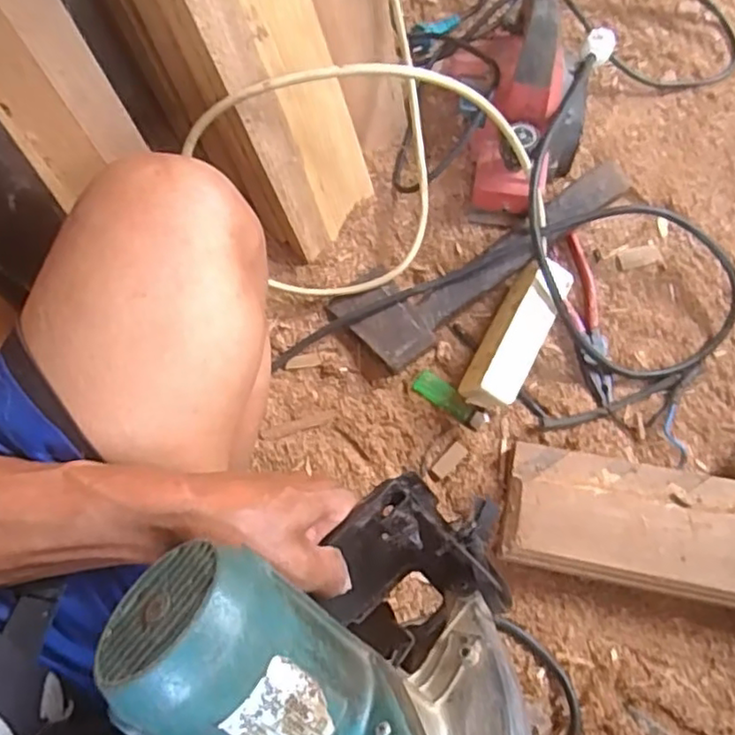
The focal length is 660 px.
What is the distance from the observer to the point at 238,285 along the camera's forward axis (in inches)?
15.82

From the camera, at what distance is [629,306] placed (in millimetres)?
727

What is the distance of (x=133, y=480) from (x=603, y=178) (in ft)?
1.941

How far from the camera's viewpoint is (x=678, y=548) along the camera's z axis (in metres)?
0.607

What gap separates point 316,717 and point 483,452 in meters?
0.417

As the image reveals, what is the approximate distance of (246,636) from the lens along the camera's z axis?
27.5cm

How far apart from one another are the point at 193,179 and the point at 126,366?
0.118 meters

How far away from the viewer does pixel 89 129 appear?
507 millimetres

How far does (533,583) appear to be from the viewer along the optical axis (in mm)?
644

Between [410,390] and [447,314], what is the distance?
0.090 meters

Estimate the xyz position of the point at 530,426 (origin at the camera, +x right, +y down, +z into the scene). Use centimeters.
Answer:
(16.9, 6.1, 68.4)

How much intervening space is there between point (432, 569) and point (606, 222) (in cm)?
51.6

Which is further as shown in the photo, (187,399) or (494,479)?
(494,479)

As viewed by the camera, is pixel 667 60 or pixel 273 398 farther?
pixel 667 60

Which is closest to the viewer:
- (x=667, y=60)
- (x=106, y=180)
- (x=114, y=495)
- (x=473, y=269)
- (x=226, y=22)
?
(x=114, y=495)

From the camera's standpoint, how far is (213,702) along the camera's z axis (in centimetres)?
26.7

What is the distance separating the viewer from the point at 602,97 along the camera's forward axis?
821 mm

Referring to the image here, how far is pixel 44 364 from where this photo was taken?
15.15 inches

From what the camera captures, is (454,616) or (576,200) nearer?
(454,616)

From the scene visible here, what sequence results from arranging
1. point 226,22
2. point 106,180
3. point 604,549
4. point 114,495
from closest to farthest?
point 114,495, point 106,180, point 226,22, point 604,549

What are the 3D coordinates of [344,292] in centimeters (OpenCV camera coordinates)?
(-2.6, -8.1, 72.1)

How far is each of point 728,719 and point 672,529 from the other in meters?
0.183

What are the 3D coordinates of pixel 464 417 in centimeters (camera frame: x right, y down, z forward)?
(10.1, 5.2, 68.9)
